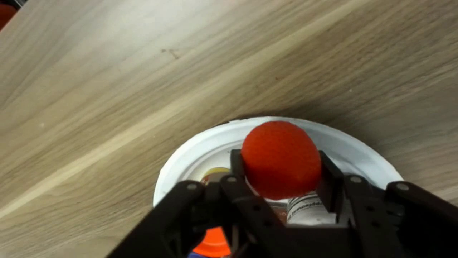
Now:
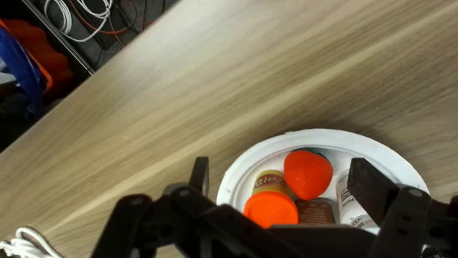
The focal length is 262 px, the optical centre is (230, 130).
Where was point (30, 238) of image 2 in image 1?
out of view
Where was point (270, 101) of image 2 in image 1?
[214, 79]
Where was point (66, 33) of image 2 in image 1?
hidden
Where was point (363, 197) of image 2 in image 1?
on the gripper
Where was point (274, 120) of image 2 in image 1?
[220, 105]
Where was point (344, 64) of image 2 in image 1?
[308, 29]
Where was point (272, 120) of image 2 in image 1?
[218, 105]
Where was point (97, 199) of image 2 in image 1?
[20, 198]
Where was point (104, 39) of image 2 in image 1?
hidden
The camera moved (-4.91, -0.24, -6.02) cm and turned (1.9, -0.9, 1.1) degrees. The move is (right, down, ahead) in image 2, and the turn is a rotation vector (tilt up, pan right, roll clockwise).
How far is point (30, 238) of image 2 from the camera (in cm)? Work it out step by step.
In image 1: out of view, so can't triangulate
Depth: about 41.8 cm
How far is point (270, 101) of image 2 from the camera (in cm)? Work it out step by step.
In image 1: (214, 79)
Lens distortion: small
Without the rotation = (214, 79) rotated by (-1.9, 0.9, -1.1) degrees = (217, 88)
Parallax in x = 217 - 270 = -53 px
Pixels from centre = 217 - 230 = -13 px
Depth = (focal length * move right - pixels from centre * move ahead) / parallax = (262 * (-4.91) - (-13) * (-6.02)) / (-53) = (-1286.42 - 78.26) / (-53) = -1364.68 / (-53) = 25.7 cm
